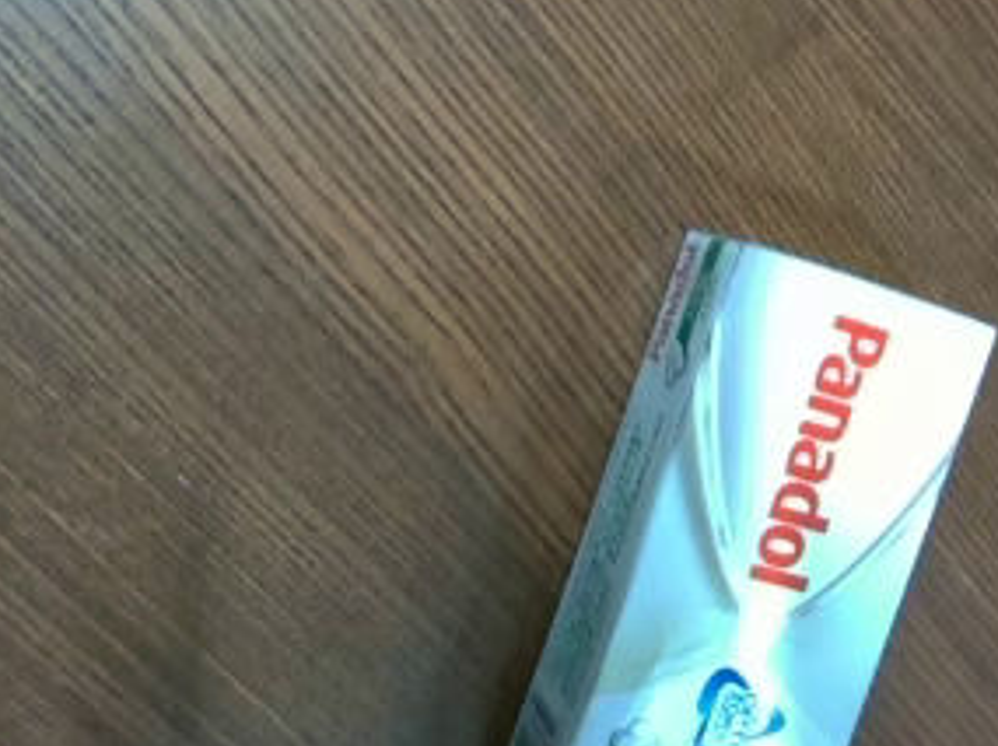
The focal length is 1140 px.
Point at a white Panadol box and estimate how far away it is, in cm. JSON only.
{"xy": [810, 376], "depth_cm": 19.0}
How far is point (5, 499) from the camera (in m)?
0.191
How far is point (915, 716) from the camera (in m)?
0.226
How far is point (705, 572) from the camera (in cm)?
18.9
